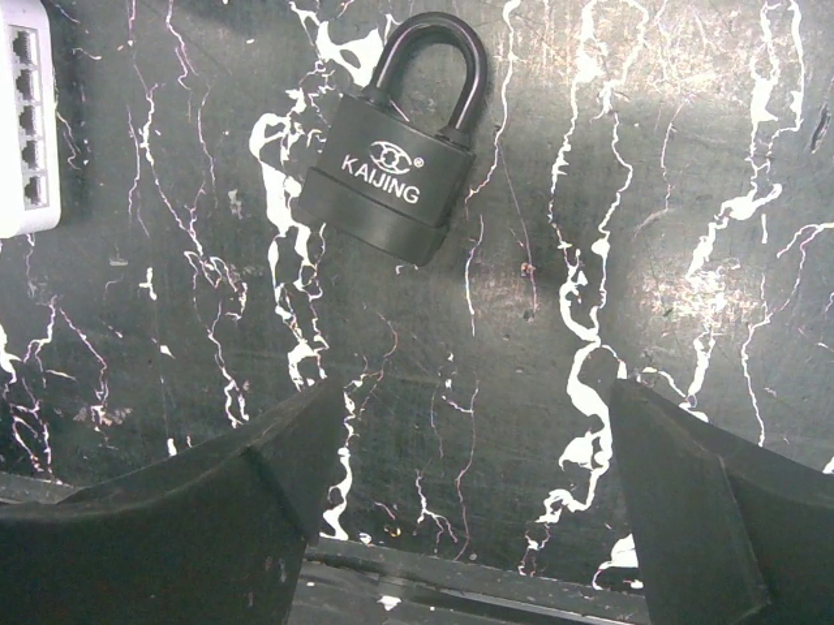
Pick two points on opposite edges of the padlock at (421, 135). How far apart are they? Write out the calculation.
True size ≈ 5.3 cm
Edge pixels: (342, 99), (472, 158)
Apparent size = √((472 − 342)² + (158 − 99)²) = 143 px
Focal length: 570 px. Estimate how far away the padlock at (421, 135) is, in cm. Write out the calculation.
Depth = focal length × true size / apparent size = 570 × 5.3 / 143 = 21.1 cm
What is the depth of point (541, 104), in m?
0.220
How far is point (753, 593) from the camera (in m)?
0.070
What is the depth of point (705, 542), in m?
0.084
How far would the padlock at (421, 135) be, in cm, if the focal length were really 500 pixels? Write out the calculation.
Depth = focal length × true size / apparent size = 500 × 5.3 / 143 = 18.5 cm
